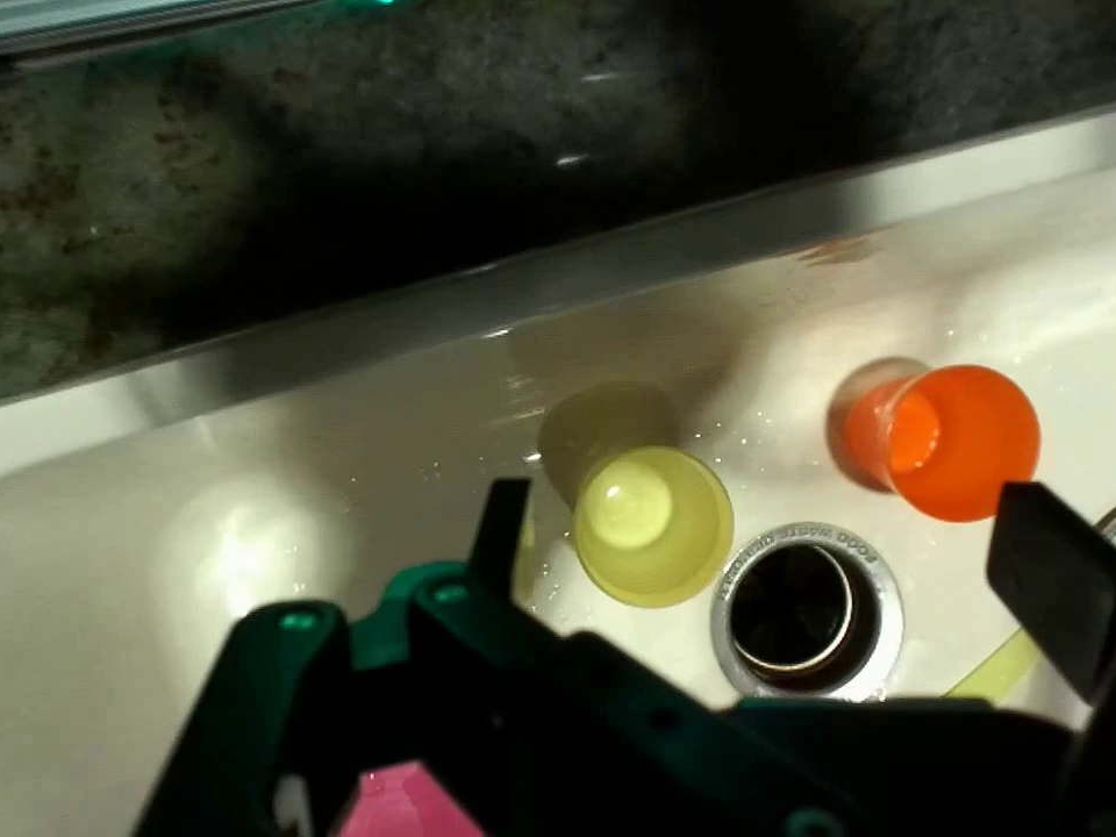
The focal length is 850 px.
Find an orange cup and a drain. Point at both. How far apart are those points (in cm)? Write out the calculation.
Orange cup: at (944, 426), depth: about 48.5 cm
Drain: at (805, 626), depth: about 50.2 cm
Difference across the image: about 14.0 cm
Depth difference = 50.2 - 48.5 = 1.7 cm
Total distance = sqrt(difference across the image^2 + depth difference^2) = sqrt(14.0^2 + 1.7^2) = 14.1 cm
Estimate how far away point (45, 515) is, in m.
0.34
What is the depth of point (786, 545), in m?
0.49
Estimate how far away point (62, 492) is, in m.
0.33
